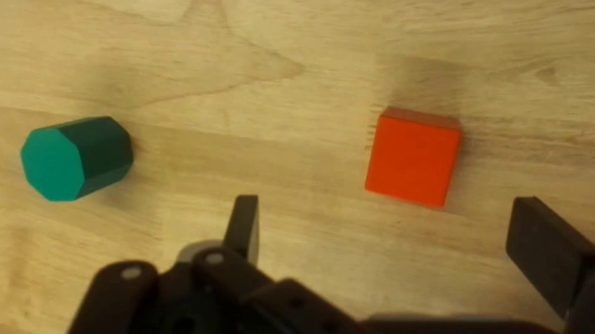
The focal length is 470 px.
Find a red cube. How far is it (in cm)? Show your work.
Position in the image: (413, 161)
Edges: (372, 144), (453, 165)
Size in the image = √((453 - 372)² + (165 - 144)²) = 84 px
True size ≈ 3.2 cm
Depth = focal length · true size / size in the image = 470 · 3.2 / 84 = 17.9 cm
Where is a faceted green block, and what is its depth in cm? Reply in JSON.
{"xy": [70, 159], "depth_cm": 22.5}
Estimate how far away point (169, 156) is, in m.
0.253
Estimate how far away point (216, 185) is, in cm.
24.9
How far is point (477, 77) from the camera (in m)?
0.200
